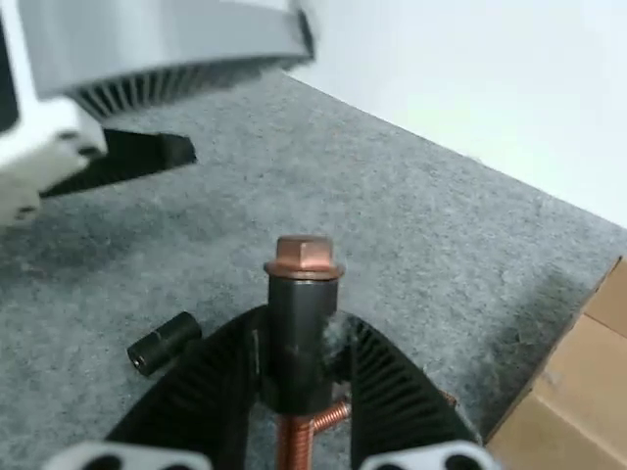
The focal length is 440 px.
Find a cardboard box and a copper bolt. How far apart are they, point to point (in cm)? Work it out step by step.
Cardboard box: at (566, 420), depth ≈ 17.9 cm
Copper bolt: at (304, 255), depth ≈ 11.3 cm
Offset across the image ≈ 12.5 cm
Depth offset = 17.9 - 11.3 = 6.6 cm
Distance = √(offset across the image² + depth offset²) = √(12.5² + 6.6²) = 14.1 cm
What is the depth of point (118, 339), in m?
0.238
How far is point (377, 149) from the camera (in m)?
0.466
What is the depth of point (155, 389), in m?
0.088
